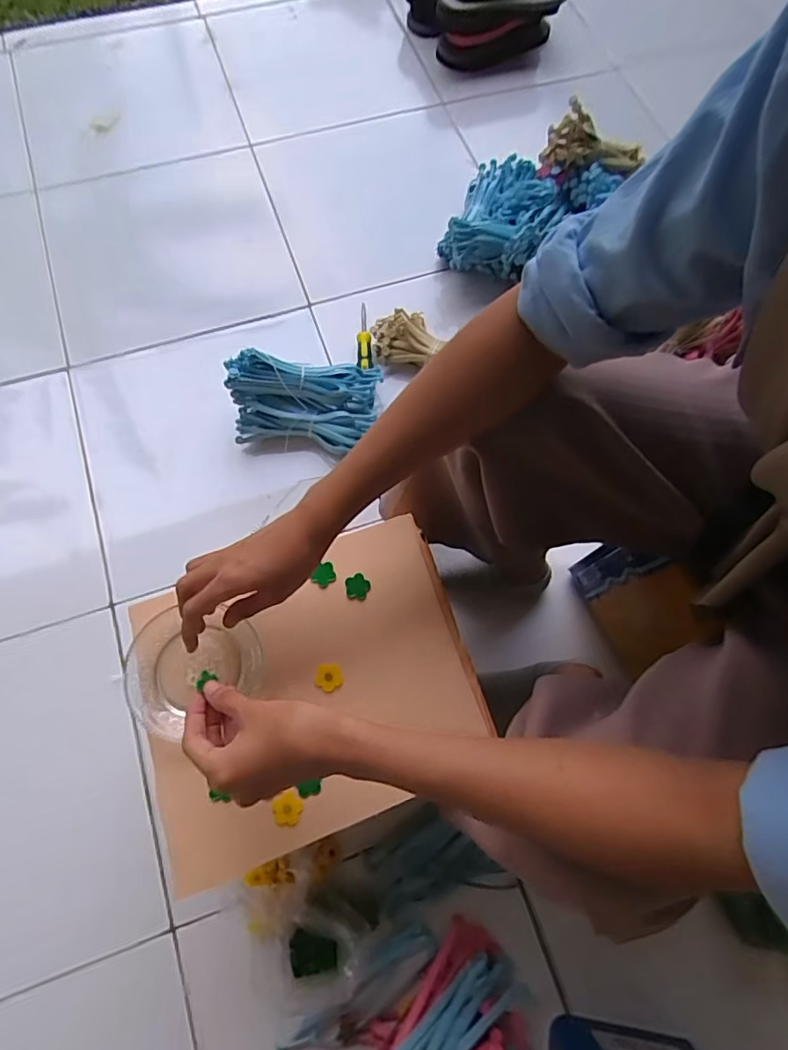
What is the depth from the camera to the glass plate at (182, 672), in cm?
46.4
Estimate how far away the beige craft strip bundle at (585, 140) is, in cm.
80.8
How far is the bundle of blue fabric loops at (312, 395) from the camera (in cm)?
76.8
